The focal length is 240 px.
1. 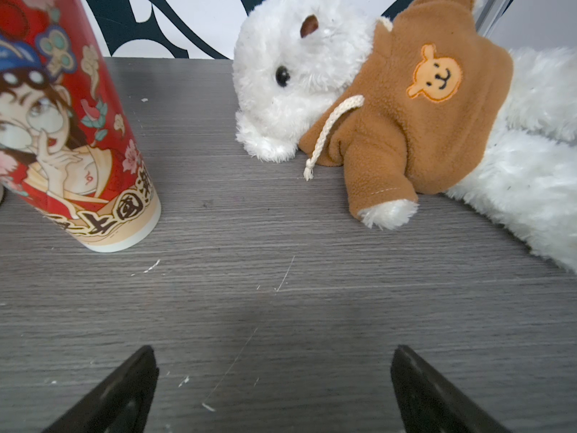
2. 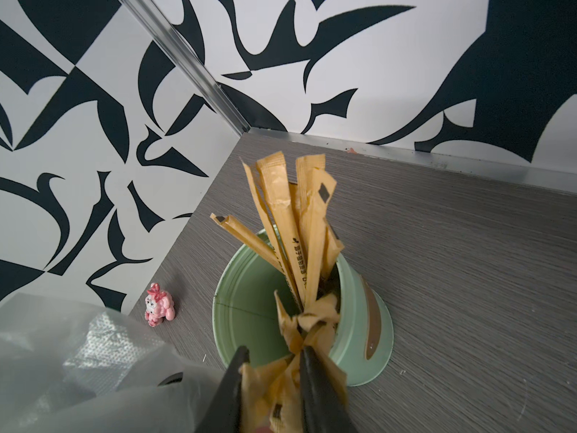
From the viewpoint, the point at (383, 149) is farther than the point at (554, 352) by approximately 18.0 centimetres.
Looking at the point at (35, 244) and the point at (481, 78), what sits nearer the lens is the point at (481, 78).
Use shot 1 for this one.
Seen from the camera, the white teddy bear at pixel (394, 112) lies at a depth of 17.2 centimetres.
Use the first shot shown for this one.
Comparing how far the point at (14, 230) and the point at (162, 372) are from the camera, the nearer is the point at (162, 372).
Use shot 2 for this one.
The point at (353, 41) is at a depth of 27.6 centimetres.
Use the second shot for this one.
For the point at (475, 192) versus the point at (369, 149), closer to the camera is the point at (475, 192).
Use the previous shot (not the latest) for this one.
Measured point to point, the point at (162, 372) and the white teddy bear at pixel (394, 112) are 21.0 centimetres apart.
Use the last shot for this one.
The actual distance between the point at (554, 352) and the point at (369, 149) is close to 29.1 centimetres.
